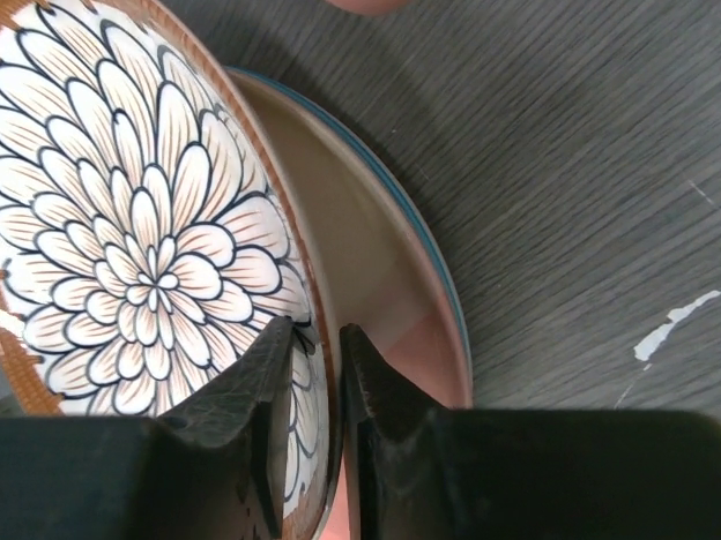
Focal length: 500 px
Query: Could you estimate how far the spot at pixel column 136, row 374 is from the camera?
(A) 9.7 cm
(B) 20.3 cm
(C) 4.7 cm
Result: (B)
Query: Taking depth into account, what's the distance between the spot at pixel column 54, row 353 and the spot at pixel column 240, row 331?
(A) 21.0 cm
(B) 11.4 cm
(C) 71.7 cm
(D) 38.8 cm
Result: (B)
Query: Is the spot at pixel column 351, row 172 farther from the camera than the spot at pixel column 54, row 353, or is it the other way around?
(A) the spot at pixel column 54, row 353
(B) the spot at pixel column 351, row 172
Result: (A)
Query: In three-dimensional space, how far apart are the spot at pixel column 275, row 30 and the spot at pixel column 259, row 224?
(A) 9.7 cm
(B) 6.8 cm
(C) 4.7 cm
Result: (B)
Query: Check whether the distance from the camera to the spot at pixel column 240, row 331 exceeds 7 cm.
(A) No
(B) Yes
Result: (B)
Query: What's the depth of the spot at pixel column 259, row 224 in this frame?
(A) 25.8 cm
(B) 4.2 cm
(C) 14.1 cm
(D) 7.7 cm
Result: (C)
